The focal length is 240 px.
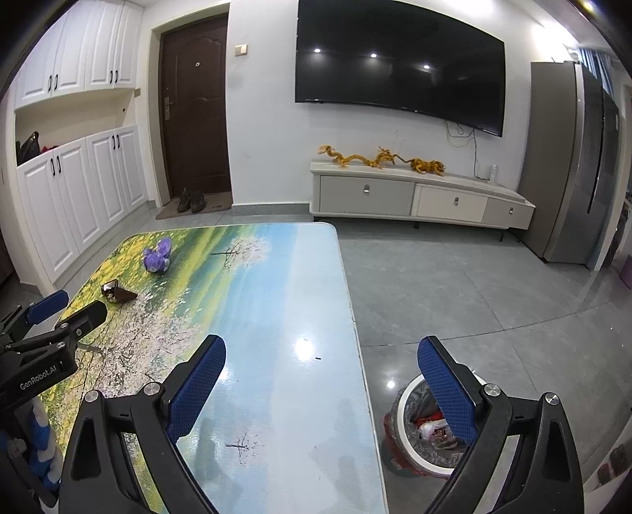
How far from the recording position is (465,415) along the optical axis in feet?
0.20

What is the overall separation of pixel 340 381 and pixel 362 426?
5.9 cm

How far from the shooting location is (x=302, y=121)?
4.555ft

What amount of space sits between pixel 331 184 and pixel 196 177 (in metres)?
1.61

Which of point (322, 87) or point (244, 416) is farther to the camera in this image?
point (322, 87)

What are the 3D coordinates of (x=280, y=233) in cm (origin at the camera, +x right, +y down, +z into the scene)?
(-9.0, -7.7, 52.1)

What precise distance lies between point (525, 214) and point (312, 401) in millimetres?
2139

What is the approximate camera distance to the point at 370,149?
1.50 m

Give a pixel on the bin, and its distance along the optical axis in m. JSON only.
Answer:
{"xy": [425, 425], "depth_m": 0.423}

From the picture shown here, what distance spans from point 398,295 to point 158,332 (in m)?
0.97

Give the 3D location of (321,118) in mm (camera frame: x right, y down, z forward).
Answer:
(-4, -983, 1378)

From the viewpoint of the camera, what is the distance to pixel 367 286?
1.12 meters

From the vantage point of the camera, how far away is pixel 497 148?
1416mm

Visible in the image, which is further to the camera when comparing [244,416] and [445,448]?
[445,448]

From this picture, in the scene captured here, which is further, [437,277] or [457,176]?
[457,176]

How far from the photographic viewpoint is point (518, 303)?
39.53 inches

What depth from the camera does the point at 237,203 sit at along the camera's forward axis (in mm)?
1738

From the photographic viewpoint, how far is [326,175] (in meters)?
1.32
